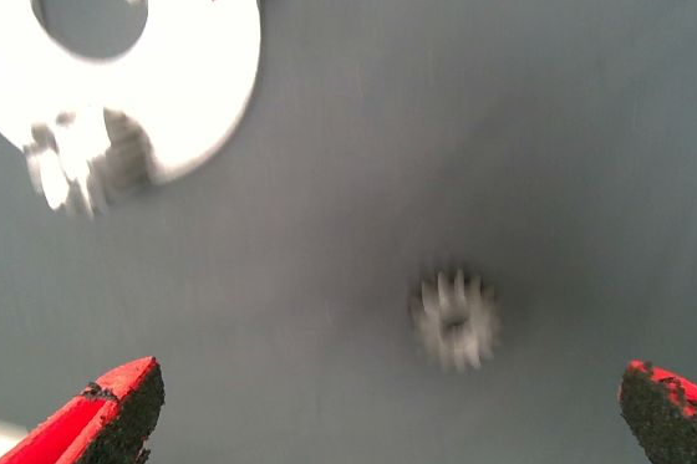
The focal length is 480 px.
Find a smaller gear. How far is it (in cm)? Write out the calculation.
Location: (453, 309)
Endpoints: (416, 328), (497, 312)
Size in pixels = √((497 - 416)² + (328 - 312)²) = 83 px
Real size ≈ 4.2 cm
Depth = focal length × real size / size in pixels = 480 × 4.2 / 83 = 24.3 cm
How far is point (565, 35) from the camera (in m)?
0.192
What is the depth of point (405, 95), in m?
0.205
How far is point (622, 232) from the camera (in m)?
0.224
